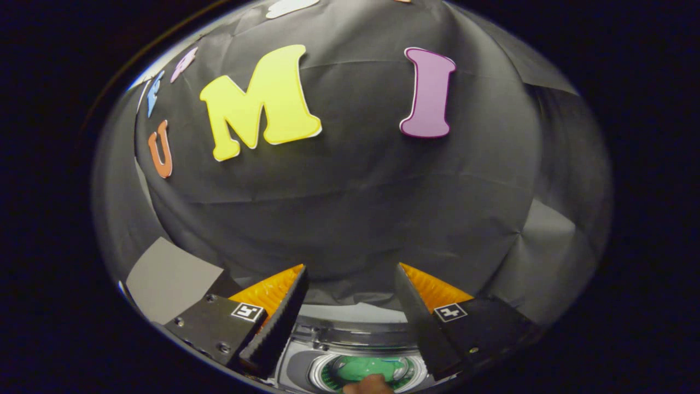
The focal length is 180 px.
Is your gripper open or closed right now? It is open.
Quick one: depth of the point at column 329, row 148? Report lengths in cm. 39.2 centimeters.
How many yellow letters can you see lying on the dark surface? I can see one yellow letter.
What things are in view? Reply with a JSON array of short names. ["yellow letter M", "purple letter I", "orange letter U", "blue letter", "pink letter", "black sheet", "grey square piece", "gripper fingers", "square black-and-white markers", "round green object"]
